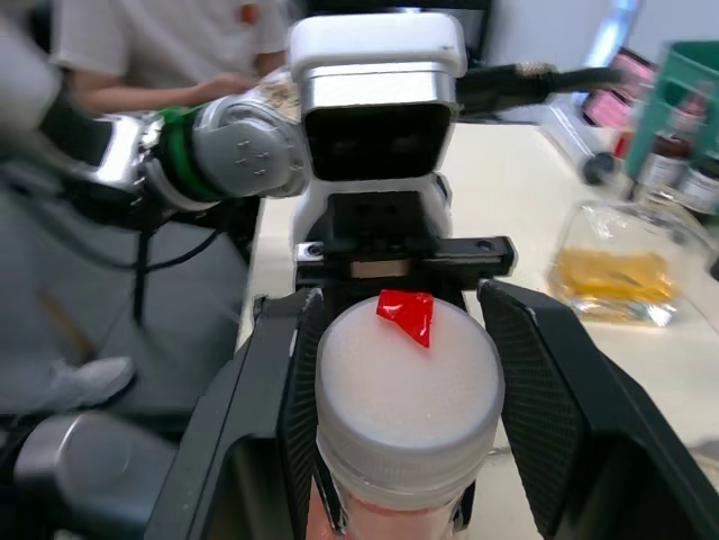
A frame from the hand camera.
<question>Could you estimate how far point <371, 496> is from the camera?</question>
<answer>85mm</answer>
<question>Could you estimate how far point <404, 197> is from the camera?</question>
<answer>151mm</answer>
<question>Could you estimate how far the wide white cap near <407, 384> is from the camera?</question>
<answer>83mm</answer>
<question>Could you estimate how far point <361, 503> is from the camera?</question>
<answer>95mm</answer>
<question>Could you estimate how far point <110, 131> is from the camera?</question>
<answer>276mm</answer>
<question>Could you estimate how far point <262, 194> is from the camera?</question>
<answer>273mm</answer>
